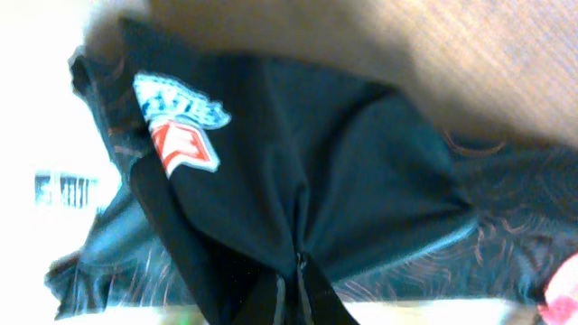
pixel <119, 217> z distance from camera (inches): 9
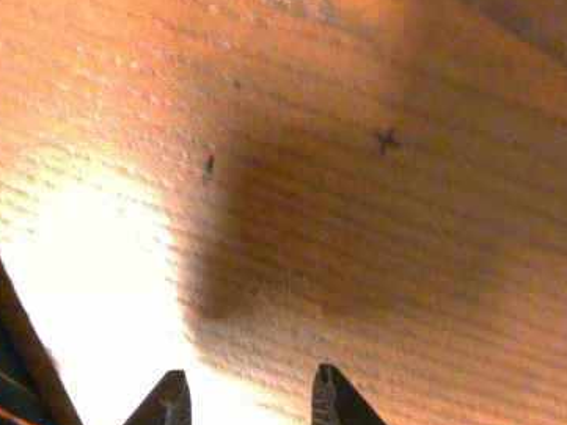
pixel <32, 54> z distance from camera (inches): 4
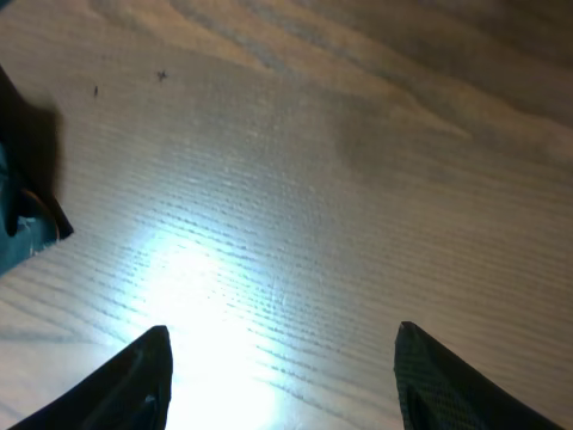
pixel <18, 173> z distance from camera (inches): 8
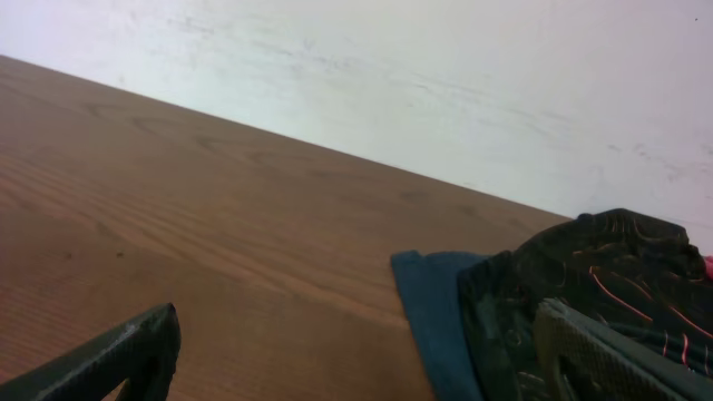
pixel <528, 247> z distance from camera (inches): 17
